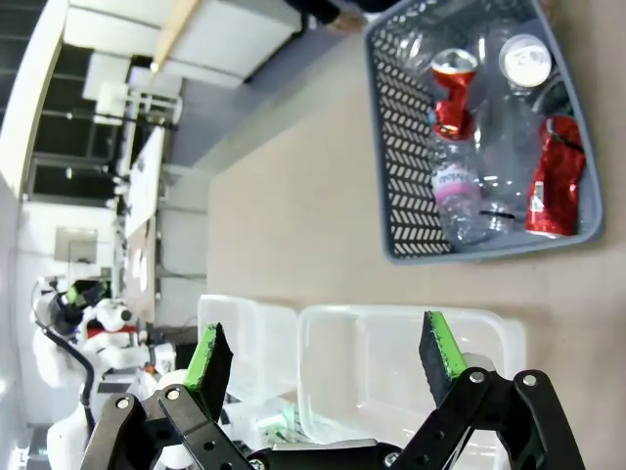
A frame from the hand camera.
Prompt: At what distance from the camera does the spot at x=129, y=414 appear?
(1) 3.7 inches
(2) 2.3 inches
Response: (1)

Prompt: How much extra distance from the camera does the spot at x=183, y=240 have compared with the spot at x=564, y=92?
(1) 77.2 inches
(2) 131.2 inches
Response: (2)

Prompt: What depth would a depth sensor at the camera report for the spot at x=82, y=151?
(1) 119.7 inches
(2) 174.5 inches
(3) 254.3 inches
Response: (2)

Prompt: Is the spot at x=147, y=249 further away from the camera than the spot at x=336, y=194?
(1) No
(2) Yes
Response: (2)

